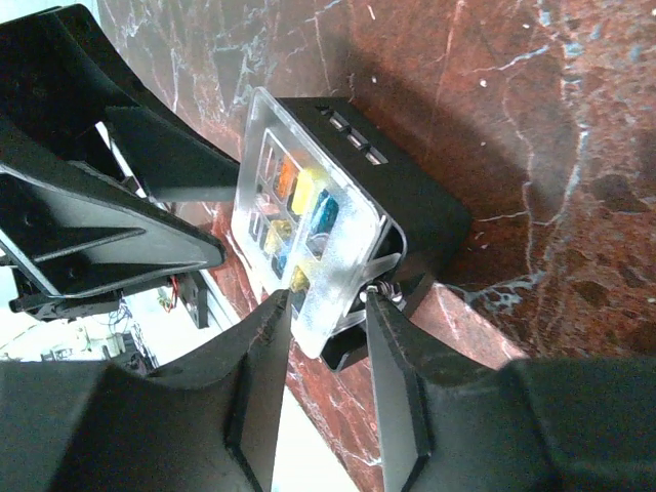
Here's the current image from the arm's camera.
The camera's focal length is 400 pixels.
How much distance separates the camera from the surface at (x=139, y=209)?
6.2 inches
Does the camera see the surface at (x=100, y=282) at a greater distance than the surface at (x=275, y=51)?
no
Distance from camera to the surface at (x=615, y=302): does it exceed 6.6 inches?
no
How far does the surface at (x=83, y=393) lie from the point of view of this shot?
1.3 inches
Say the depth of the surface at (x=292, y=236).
6.4 inches
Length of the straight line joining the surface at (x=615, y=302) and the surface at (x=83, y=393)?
4.7 inches
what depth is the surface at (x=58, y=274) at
6.9 inches
